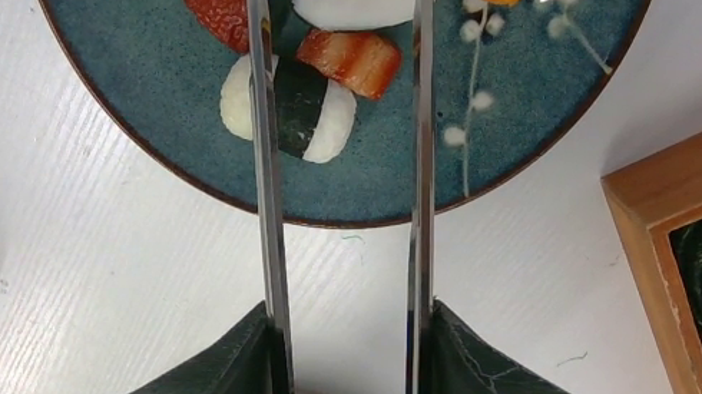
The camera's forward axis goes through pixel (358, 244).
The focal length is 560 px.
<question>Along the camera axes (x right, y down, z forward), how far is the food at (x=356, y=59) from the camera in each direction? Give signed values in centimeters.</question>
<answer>(-0.1, -6.5, 19.8)</answer>
